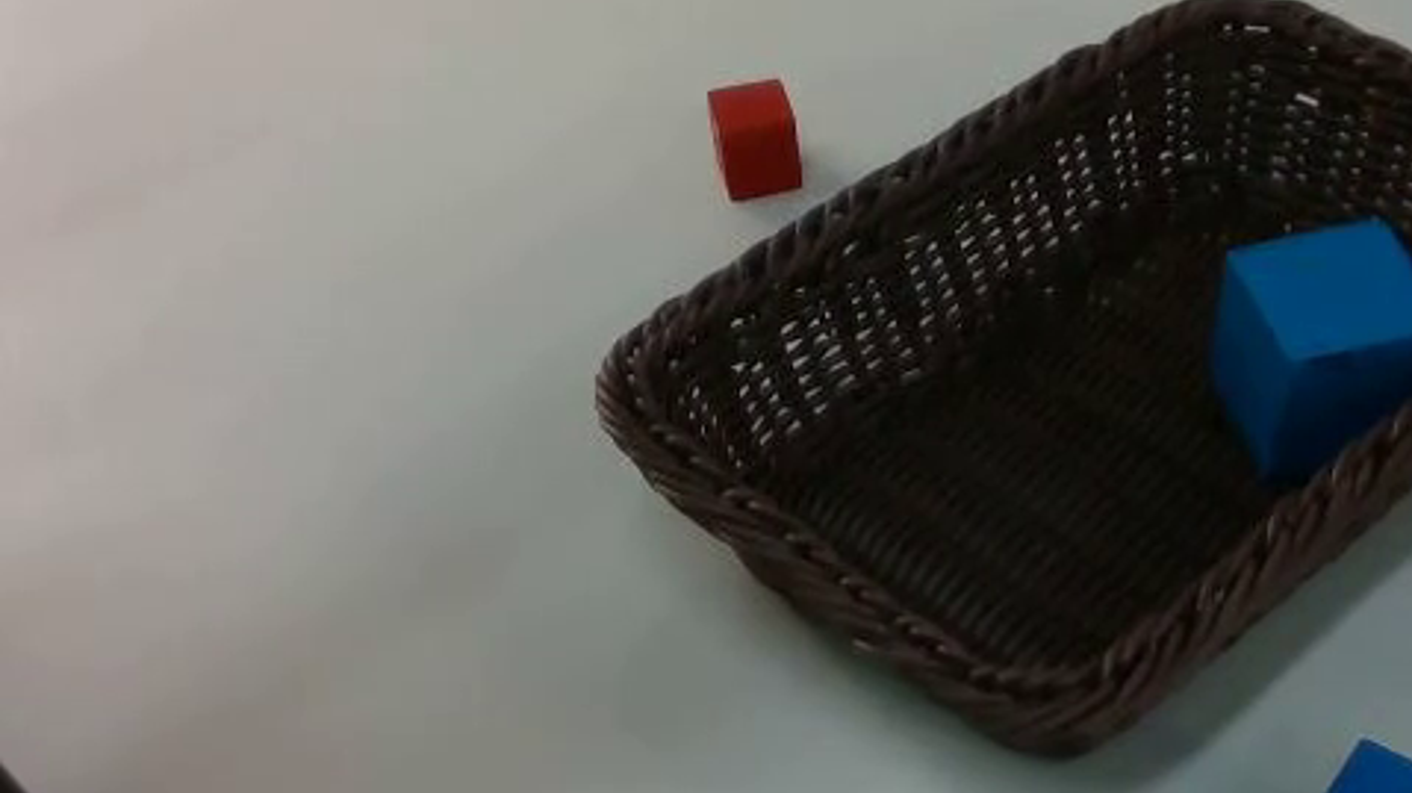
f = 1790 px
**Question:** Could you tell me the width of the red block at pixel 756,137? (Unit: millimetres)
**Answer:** 29 millimetres, roughly.

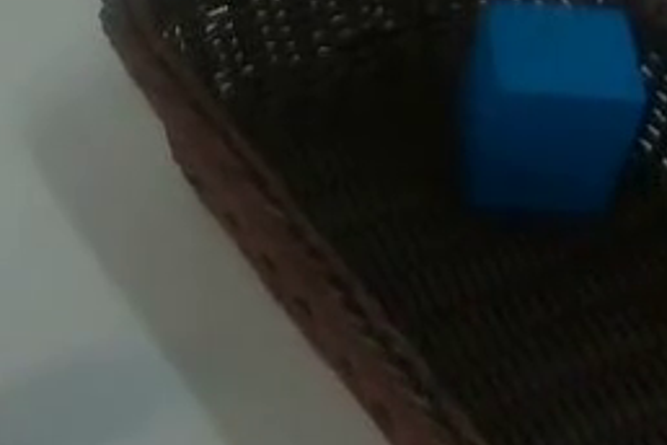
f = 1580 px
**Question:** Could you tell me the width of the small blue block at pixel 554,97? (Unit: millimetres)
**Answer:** 61 millimetres, roughly.

